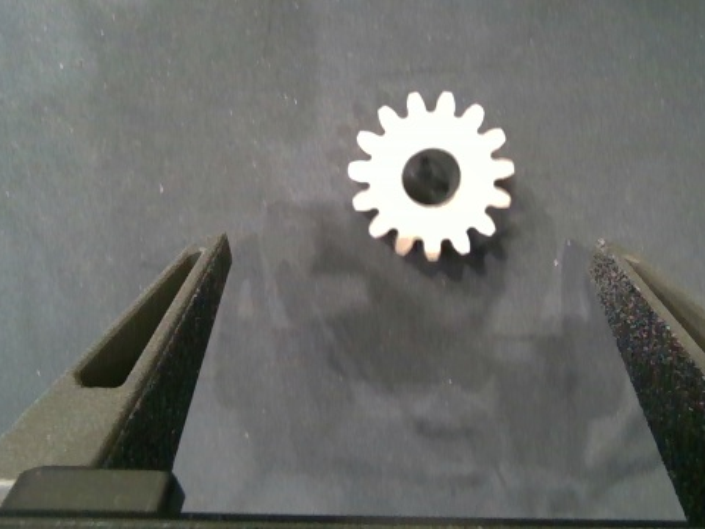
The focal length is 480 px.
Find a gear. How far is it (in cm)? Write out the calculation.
Location: (420, 132)
Endpoints: (411, 93), (446, 239)
Apparent span = √((446 − 411)² + (239 − 93)²) = 150 px
True span ≈ 3.8 cm
Distance from the camera = focal length × true span ÷ apparent span = 480 × 3.8 ÷ 150 = 12.2 cm
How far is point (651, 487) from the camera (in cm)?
15.8
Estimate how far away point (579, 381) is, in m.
0.153
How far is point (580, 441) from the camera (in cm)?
15.6
